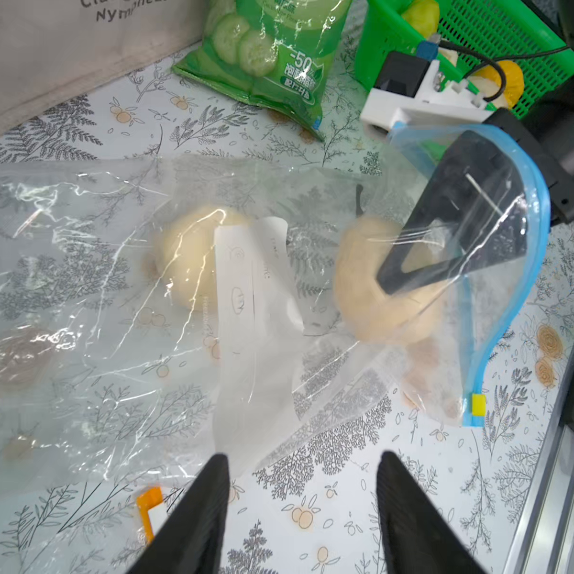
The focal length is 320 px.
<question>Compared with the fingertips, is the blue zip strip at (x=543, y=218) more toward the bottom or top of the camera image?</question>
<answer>top</answer>
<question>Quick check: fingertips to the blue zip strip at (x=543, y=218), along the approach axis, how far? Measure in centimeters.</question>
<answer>around 8.2 centimeters</answer>
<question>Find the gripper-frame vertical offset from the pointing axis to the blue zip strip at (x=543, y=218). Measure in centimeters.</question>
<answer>up: 4.7 centimeters</answer>
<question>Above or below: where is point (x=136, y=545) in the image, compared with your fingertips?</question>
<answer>below</answer>
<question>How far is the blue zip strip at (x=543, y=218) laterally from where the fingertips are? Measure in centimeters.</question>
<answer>right: 11.2 centimeters</answer>
